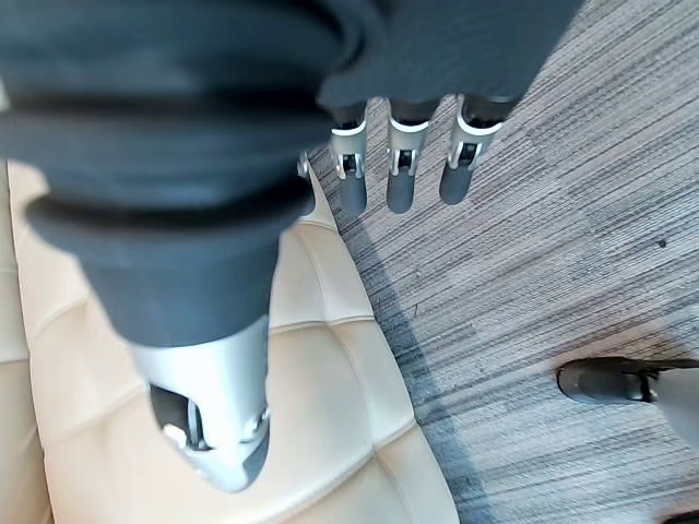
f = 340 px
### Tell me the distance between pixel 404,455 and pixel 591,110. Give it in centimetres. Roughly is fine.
Best guess: 59cm.

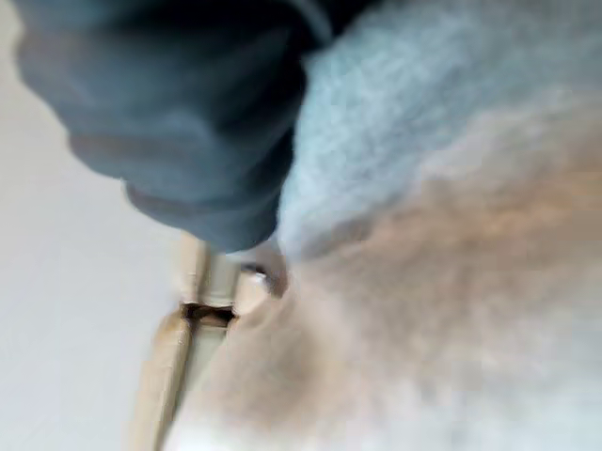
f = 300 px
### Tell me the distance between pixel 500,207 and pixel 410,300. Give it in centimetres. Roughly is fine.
Best guess: 3cm.

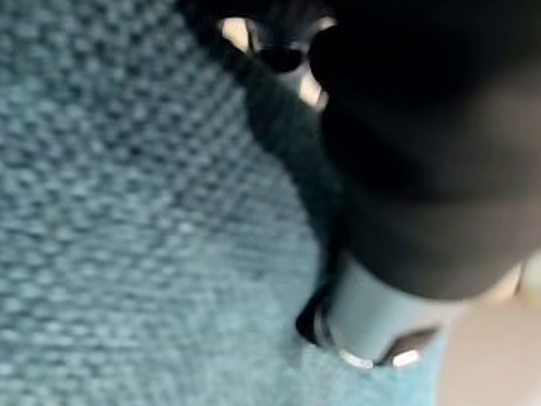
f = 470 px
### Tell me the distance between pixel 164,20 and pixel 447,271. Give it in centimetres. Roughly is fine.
Best guess: 6cm.

